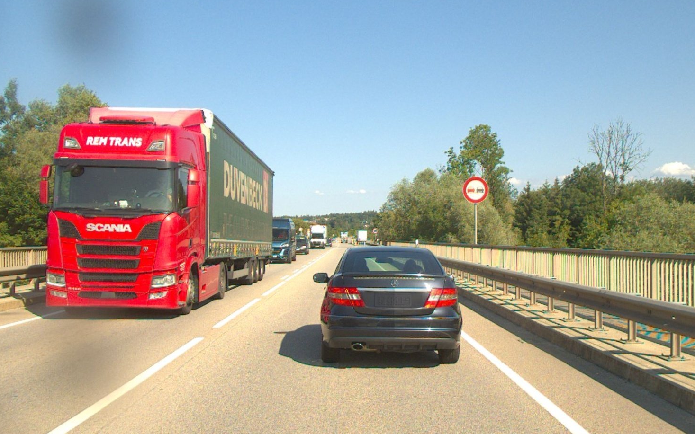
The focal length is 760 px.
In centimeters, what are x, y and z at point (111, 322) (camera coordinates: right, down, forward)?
(-420, 178, 1368)

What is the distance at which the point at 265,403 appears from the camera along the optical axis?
275 inches

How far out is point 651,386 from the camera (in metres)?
7.69

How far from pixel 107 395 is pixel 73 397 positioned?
0.31m

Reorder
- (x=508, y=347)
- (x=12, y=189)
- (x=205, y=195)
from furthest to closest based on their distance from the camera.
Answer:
(x=12, y=189) → (x=205, y=195) → (x=508, y=347)

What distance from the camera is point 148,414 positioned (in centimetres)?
660

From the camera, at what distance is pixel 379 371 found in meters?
8.58

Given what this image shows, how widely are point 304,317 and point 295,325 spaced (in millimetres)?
1320

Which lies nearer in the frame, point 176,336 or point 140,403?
point 140,403

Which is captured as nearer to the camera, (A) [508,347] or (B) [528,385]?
(B) [528,385]

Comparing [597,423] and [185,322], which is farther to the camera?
[185,322]

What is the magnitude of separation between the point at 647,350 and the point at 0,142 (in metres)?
69.1

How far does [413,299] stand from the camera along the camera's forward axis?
8126mm

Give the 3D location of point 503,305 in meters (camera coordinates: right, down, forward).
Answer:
(3.15, 1.70, 15.34)

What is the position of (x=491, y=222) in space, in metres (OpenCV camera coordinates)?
(14.76, 0.57, 77.90)

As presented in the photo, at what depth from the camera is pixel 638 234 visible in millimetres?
47288

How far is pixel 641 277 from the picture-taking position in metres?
12.4

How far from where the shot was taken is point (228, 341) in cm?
1121

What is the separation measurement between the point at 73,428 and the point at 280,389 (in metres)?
2.24

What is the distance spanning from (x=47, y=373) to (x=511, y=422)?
5.29 meters

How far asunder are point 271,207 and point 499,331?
1789cm

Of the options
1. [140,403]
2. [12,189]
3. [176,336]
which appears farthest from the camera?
[12,189]

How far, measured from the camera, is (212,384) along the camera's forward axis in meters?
8.07
